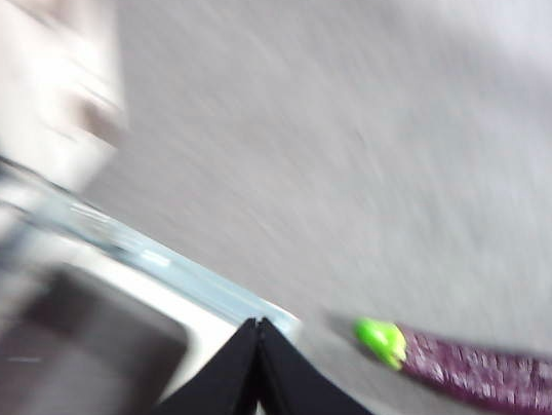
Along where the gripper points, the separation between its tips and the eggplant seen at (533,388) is 5 inches.
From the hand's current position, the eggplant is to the right.
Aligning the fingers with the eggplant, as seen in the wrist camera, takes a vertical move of 4 inches down.
